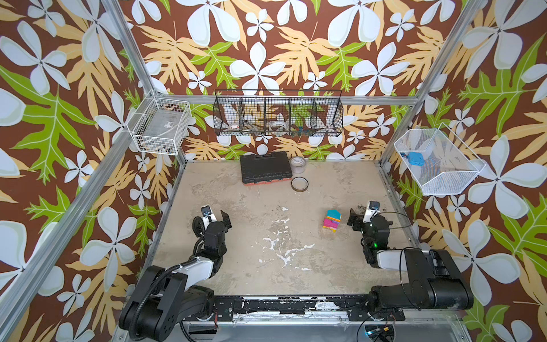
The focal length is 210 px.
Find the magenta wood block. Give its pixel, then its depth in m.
(326, 223), 0.917 m
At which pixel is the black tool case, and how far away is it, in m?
(256, 169), 1.134 m
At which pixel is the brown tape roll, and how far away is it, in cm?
(298, 184), 111.7 cm
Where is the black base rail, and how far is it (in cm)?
(358, 309), 75.5 cm
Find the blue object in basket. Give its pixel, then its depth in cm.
(415, 158), 87.5 cm
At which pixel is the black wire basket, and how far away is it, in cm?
(251, 112), 100.7 cm
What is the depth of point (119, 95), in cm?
74.2
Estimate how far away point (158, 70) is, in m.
0.870
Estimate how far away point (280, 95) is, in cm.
94.9
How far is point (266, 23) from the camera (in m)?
0.736
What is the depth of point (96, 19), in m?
0.650
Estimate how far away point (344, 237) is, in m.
0.935
